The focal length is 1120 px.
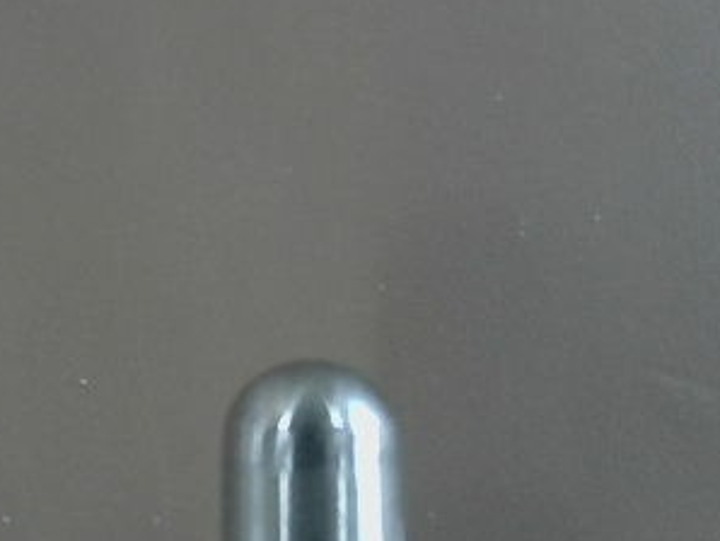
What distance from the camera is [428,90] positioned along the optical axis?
0.207 meters

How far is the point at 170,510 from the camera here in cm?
19.4

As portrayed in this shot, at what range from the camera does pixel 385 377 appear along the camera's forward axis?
0.200 metres

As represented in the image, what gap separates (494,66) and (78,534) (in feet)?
0.366

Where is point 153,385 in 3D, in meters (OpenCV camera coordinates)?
(-0.036, 0.020, 0.196)

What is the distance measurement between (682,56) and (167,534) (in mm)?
126

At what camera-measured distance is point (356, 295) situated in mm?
201

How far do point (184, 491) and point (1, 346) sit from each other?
41mm

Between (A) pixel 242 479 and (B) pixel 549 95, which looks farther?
(B) pixel 549 95

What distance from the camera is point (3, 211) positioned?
0.199m

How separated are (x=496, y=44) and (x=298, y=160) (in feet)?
0.140

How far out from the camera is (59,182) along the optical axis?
0.200 metres

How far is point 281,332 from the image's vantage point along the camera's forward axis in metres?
0.199

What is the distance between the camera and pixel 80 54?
203 millimetres

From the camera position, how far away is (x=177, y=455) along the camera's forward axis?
195mm

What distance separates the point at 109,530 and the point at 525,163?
98mm

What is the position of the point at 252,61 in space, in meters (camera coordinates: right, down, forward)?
(-0.020, -0.039, 0.205)

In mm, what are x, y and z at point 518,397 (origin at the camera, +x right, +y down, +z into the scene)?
(27, 22, 201)

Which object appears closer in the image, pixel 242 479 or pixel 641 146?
pixel 242 479

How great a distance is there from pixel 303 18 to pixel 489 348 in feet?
0.227
